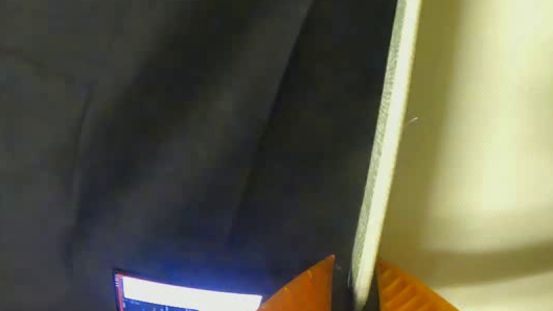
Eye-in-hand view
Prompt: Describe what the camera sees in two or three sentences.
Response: Dark, slightly creased material fills most of the left side, and a plain cream-coloured surface takes up the right, with a pale, narrow edge running between them. Orange gripper fingers reach in from the bottom around the lower end of that edge. Part of a bright screen shows at the bottom left.

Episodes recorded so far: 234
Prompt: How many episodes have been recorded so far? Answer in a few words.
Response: 234 episodes

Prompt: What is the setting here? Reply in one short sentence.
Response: It is a close-up view of a pale surface in front of a dark, cloth-like backdrop.

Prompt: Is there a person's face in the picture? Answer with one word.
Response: No

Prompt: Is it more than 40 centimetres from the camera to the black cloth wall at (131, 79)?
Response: yep

